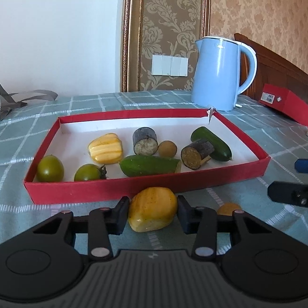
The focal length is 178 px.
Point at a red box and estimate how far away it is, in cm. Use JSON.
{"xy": [290, 104], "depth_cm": 50.6}
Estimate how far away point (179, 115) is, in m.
0.35
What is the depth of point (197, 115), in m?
0.36
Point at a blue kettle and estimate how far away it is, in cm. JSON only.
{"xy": [219, 73], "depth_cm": 46.1}
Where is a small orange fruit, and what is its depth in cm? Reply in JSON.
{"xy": [228, 208], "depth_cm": 15.7}
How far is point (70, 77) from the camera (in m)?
0.64
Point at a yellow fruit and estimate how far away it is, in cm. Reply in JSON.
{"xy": [152, 212], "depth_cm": 13.0}
